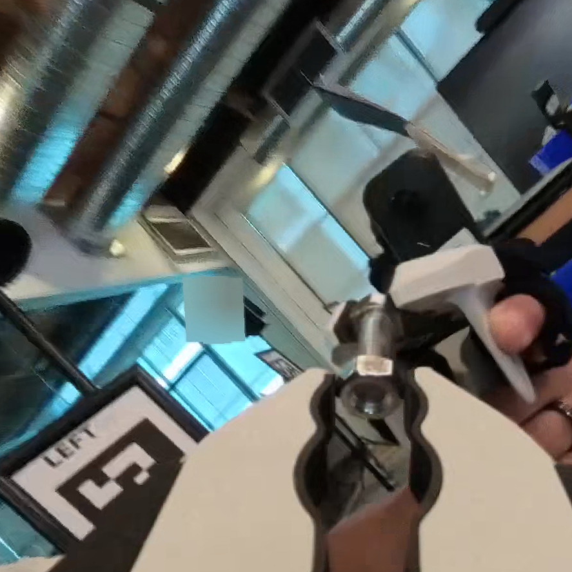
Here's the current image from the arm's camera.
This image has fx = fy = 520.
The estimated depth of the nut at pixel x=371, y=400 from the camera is 139 millimeters.
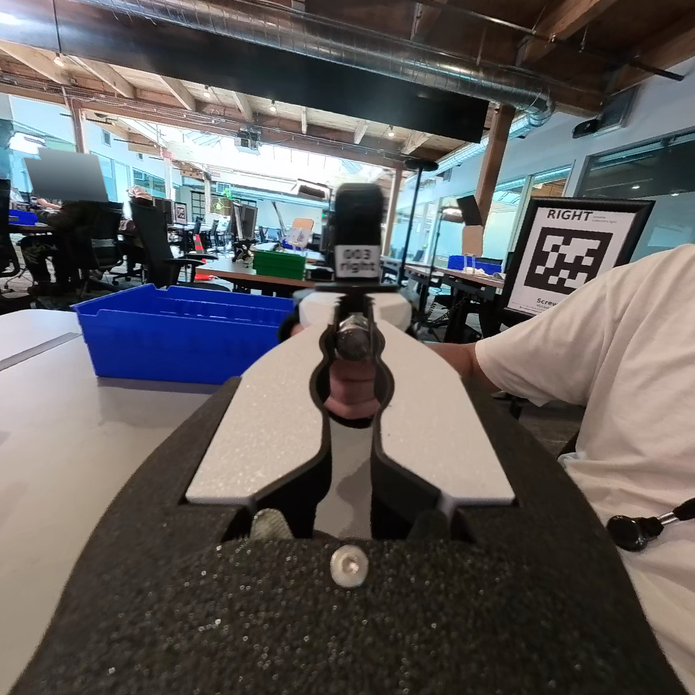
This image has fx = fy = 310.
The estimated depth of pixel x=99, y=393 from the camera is 412 millimeters.
